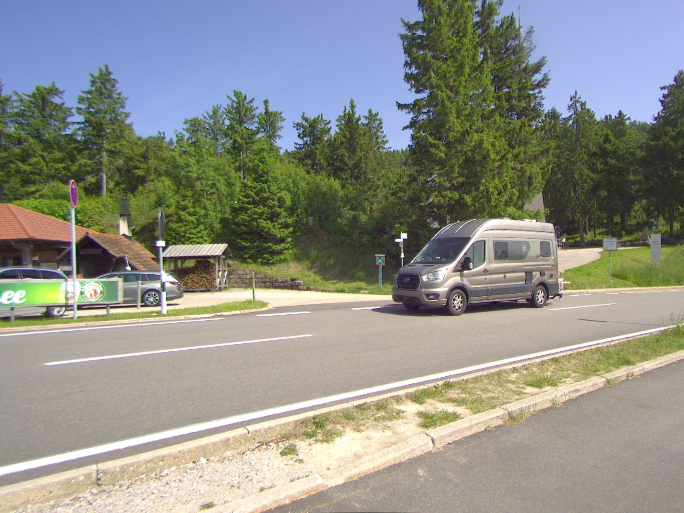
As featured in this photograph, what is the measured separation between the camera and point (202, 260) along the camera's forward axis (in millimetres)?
27908

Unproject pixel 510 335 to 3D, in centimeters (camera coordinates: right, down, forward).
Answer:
(318, 143, 774)

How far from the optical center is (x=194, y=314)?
10.7 meters

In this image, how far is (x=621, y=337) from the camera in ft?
22.8

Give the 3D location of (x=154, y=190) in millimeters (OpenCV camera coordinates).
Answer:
(-16716, -5696, 39174)

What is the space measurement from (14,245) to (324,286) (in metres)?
18.6

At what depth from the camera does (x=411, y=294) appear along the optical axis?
1198 cm

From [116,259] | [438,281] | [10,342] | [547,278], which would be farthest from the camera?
[116,259]

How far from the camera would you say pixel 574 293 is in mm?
17431

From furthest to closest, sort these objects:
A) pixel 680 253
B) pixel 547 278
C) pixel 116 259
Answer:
1. pixel 680 253
2. pixel 116 259
3. pixel 547 278

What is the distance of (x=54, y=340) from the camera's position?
7395 millimetres

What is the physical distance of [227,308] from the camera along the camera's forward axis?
11490 mm

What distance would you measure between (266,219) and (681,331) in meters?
25.1

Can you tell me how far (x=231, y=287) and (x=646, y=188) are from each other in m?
59.4

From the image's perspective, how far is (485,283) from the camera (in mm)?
11604

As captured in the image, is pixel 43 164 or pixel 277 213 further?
pixel 43 164

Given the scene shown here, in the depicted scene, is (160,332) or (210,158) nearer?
(160,332)

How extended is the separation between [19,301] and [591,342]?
11.5 meters

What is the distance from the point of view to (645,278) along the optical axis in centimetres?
2773

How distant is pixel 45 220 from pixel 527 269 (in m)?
30.3

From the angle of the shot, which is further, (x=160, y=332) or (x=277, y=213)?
(x=277, y=213)

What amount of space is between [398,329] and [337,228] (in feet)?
77.5

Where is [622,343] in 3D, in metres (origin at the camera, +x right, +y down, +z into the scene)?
(4.51, 1.34, 6.45)
